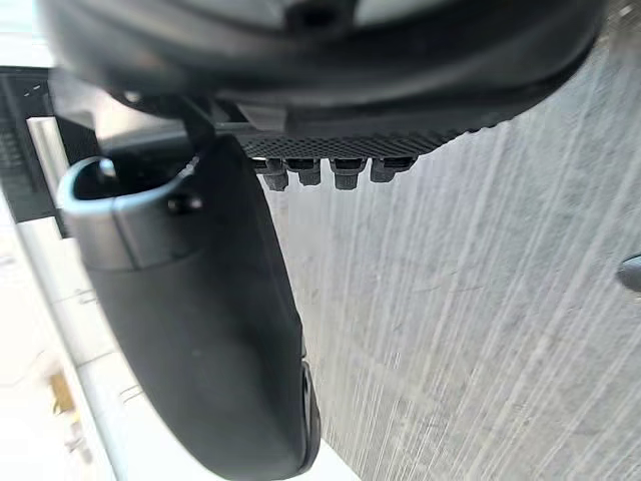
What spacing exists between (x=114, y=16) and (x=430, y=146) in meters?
0.081

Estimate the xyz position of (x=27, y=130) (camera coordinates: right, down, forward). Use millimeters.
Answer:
(-1130, -440, 1131)

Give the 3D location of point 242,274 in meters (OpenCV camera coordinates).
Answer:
(-0.015, 0.005, 0.057)

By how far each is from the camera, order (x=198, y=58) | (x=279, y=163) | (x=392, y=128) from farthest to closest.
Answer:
(x=279, y=163) > (x=392, y=128) > (x=198, y=58)

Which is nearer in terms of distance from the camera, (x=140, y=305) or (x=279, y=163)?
(x=140, y=305)

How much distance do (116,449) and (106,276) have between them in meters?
1.674

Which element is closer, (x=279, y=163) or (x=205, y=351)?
(x=205, y=351)

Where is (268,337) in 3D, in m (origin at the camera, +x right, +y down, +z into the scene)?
(-0.011, 0.018, 0.061)

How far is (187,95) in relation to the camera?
50mm

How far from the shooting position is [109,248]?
48 millimetres

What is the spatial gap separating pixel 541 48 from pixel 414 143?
3.9 centimetres

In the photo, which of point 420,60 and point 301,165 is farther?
point 301,165

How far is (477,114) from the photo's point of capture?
6.3 centimetres

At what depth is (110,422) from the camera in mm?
1358

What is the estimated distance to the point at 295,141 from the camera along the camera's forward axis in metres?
0.079

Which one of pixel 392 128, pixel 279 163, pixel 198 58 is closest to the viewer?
pixel 198 58

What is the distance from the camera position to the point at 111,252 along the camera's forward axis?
0.159 ft

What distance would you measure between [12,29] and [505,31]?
64.78 inches

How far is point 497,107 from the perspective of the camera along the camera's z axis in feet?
0.200

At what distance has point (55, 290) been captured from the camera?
1.365 meters

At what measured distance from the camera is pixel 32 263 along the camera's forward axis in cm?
126.3

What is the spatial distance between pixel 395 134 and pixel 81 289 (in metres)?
1.841

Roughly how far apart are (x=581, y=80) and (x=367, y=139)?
0.634m
